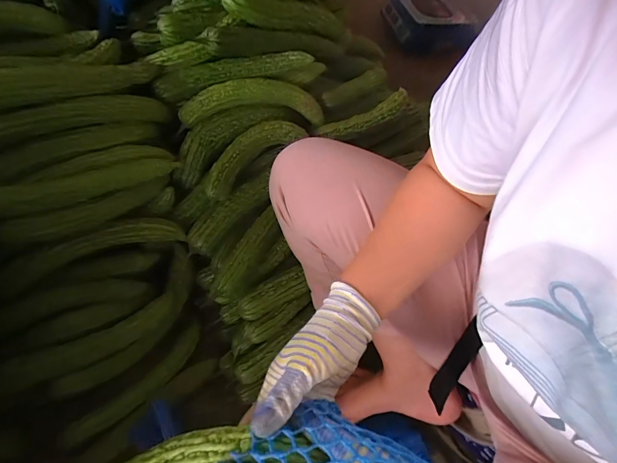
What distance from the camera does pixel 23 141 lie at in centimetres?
49.3

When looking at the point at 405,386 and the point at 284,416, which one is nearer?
the point at 284,416

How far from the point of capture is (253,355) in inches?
22.57

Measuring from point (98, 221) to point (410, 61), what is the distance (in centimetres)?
110.2

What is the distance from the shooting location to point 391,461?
25.1 centimetres

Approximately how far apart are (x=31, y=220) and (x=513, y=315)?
0.572 m

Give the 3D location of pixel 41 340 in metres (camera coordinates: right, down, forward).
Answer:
(-0.387, 0.159, 0.524)

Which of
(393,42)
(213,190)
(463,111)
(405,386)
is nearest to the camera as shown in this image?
(463,111)

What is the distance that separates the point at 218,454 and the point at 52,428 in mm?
395

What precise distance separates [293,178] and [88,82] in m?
0.322

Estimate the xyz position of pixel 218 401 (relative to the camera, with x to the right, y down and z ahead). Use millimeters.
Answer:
(-141, 268, 568)

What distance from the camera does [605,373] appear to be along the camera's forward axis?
20.4 centimetres

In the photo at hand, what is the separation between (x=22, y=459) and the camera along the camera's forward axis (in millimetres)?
489

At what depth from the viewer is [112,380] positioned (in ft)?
1.847

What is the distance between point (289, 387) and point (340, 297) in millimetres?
89

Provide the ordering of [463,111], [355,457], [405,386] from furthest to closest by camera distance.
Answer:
[405,386] → [463,111] → [355,457]

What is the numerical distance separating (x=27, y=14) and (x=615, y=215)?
779 millimetres

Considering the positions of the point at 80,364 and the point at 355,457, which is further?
the point at 80,364

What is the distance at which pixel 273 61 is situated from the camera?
1.985 ft

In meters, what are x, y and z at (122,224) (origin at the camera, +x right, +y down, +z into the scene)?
(-0.284, -0.011, 0.549)

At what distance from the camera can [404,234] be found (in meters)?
0.342

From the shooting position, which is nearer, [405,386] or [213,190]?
[405,386]

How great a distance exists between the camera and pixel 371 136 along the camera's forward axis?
693 mm
